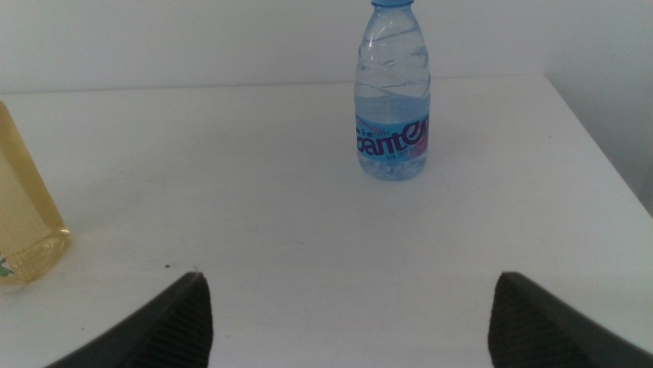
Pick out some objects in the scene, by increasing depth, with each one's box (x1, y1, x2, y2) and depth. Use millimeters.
yellow liquid bottle: [0, 101, 69, 282]; 344 mm
clear plastic water bottle: [355, 0, 431, 180]; 363 mm

